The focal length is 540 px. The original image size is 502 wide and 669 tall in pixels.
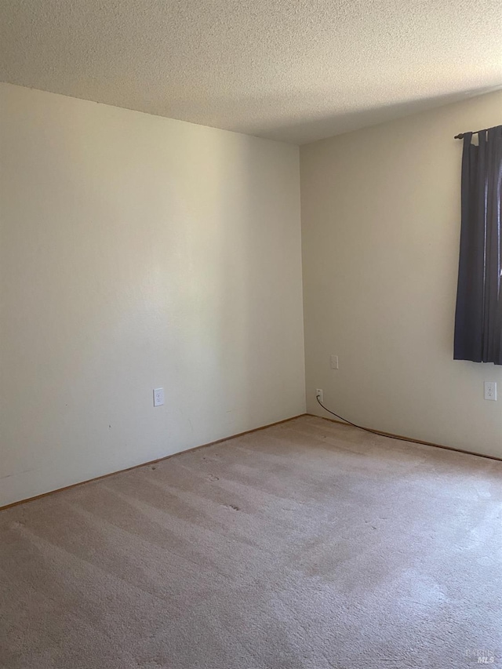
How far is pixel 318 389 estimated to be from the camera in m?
4.54

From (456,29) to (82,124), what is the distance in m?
2.05

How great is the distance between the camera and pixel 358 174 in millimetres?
4082

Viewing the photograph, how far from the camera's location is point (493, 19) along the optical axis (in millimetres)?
2311

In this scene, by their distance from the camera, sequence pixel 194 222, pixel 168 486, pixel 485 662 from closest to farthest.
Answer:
pixel 485 662
pixel 168 486
pixel 194 222

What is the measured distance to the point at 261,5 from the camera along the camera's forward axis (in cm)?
212

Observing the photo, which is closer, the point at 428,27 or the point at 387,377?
the point at 428,27

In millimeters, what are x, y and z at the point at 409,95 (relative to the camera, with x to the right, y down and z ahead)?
(972, -1464, 3312)

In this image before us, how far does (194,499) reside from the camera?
298 cm

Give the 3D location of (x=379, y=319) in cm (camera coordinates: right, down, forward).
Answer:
(96, -11, 405)

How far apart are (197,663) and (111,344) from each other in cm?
205

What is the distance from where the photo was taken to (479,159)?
3355mm

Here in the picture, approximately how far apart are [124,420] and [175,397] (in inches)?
16.5

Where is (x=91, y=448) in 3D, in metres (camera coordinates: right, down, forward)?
(-0.97, 0.69, 3.30)

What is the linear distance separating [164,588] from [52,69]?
2477 mm

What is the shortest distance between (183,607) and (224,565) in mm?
319

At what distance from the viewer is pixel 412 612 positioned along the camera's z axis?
1943 mm

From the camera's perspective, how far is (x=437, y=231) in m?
3.65

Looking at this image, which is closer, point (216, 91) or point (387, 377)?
point (216, 91)

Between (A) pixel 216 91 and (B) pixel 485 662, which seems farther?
(A) pixel 216 91

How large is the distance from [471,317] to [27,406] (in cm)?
273

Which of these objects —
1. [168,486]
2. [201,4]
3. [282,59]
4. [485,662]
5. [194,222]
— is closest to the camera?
[485,662]

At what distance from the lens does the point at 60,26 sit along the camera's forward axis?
224 cm
